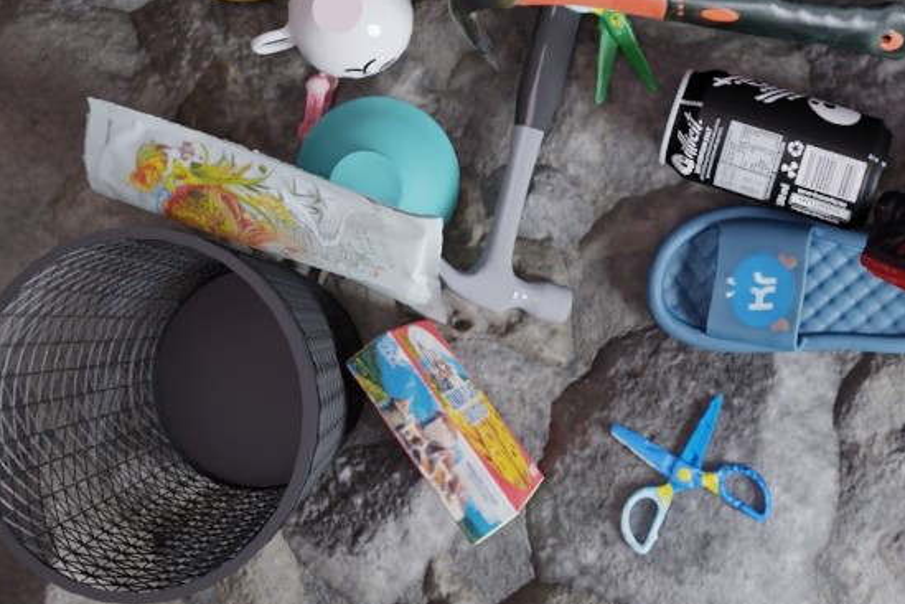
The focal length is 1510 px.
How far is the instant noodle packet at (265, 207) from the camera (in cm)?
106.2
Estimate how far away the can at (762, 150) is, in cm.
104.6
